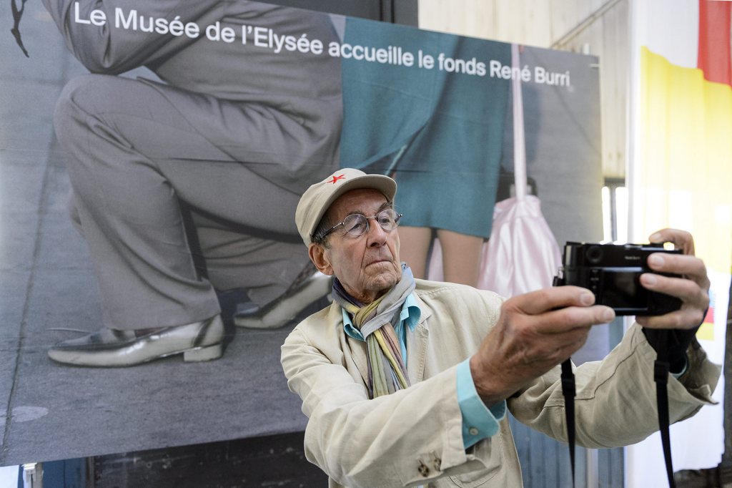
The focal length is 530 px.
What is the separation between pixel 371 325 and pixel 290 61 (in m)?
1.45

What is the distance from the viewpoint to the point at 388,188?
4.36 feet

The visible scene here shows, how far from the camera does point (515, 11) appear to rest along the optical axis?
277 cm

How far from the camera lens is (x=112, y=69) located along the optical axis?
78.5 inches

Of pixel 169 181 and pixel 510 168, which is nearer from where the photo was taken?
pixel 169 181

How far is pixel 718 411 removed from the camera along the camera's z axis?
274cm

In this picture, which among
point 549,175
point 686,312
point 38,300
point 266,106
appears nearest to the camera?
point 686,312

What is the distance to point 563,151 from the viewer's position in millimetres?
2670

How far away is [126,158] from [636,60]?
2.46 meters

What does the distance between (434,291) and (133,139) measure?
137cm

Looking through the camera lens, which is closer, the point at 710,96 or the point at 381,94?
the point at 381,94

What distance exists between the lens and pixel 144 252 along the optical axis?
2.02m

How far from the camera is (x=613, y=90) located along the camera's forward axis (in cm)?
279

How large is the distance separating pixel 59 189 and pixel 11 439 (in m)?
0.89

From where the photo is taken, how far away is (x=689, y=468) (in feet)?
8.92

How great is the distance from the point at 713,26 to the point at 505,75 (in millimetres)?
1280

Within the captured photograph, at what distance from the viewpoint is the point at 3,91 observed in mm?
1852

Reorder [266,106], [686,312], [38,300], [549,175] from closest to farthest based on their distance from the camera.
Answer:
[686,312] < [38,300] < [266,106] < [549,175]

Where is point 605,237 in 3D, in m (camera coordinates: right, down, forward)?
(1.25, -0.03, 2.75)

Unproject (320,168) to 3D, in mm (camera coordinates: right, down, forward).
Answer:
(-196, -325, 2264)

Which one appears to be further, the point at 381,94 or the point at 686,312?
the point at 381,94

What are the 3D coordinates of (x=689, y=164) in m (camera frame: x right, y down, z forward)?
(1.69, -0.42, 2.75)

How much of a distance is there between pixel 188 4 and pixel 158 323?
1257 mm
